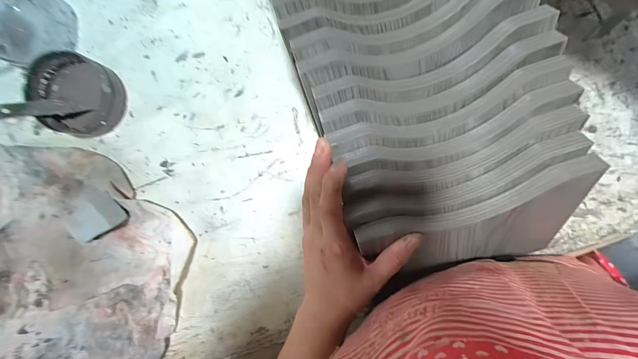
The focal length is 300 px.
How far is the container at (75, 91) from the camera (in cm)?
35.3
